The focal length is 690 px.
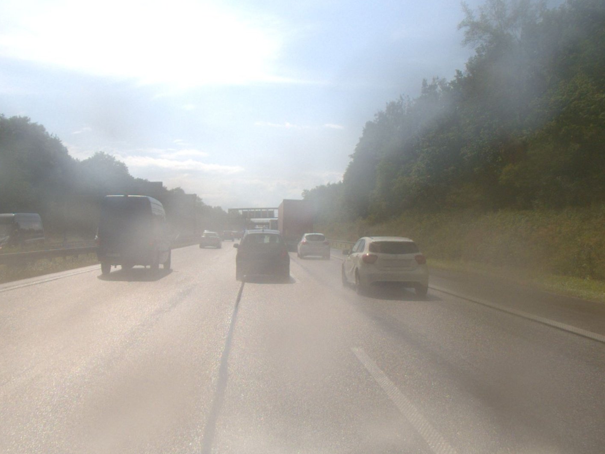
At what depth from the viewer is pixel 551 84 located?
40.8 metres

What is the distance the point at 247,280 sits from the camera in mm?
22179

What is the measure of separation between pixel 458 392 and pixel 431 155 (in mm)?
51536

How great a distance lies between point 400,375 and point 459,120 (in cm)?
5285

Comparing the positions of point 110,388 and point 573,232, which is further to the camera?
point 573,232

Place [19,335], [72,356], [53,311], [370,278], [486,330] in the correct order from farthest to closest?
[370,278], [53,311], [486,330], [19,335], [72,356]

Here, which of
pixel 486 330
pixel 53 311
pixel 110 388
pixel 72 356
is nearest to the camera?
pixel 110 388

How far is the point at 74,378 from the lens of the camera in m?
7.07

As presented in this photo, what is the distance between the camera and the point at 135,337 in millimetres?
9811

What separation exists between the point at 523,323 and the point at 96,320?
7265 mm

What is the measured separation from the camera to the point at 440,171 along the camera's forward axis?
5663cm

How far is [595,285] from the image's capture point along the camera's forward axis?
2232 cm

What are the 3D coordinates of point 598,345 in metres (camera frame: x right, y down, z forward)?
(4.11, 1.56, 9.81)

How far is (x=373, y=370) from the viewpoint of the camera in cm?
767

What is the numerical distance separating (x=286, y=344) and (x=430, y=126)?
55.9 meters

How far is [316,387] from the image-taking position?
22.8 ft

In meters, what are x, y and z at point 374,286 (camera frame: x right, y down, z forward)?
(1.72, 1.36, 16.65)

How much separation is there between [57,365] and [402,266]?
10.5 meters

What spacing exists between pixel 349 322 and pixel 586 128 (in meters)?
26.3

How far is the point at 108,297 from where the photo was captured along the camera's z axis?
51.3ft

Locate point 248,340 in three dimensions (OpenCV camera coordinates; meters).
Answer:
(-0.77, 1.53, 9.78)

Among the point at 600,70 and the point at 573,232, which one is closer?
the point at 573,232

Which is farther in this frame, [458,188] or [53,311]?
[458,188]
